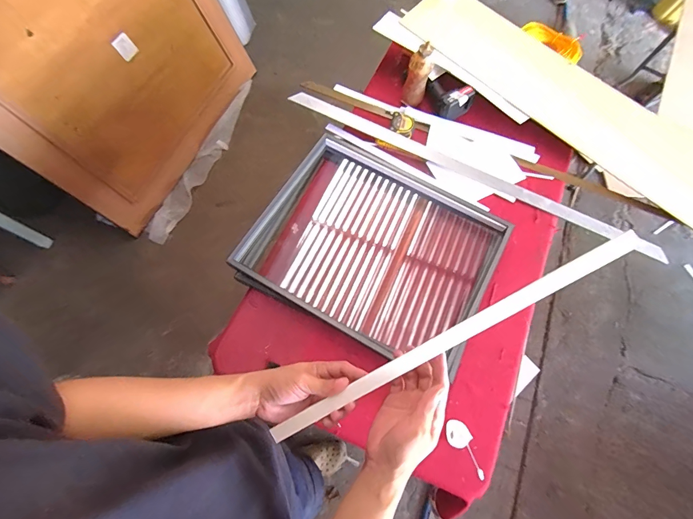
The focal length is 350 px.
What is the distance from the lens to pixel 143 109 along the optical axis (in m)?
1.438

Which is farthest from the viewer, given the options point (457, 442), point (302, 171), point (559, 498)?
point (559, 498)

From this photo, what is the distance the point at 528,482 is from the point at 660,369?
74.3 centimetres

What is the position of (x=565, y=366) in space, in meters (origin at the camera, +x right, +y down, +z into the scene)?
(0.889, 0.434, 1.418)

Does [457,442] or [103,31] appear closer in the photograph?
[457,442]

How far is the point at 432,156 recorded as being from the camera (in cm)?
91.3

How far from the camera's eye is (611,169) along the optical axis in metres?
1.081

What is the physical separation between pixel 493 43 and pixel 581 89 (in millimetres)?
283

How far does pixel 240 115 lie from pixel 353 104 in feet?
3.555

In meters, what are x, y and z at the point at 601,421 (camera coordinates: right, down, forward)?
(0.975, 0.617, 1.333)

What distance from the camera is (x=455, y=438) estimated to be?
2.102 ft

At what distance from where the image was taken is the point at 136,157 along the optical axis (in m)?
1.415

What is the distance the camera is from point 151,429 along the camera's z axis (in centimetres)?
39.4

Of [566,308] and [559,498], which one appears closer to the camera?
[559,498]

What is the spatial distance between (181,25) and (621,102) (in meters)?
1.702

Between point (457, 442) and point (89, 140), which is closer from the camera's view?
point (457, 442)

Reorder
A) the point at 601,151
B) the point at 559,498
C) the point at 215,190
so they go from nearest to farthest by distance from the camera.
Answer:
1. the point at 601,151
2. the point at 559,498
3. the point at 215,190

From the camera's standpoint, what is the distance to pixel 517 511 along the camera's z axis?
4.130ft

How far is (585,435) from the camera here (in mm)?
1313

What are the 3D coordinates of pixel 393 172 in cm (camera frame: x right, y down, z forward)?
(12.0, -22.2, 89.1)

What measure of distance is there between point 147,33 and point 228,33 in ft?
1.314

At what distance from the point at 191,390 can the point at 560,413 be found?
4.706ft

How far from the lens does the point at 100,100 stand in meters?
1.311
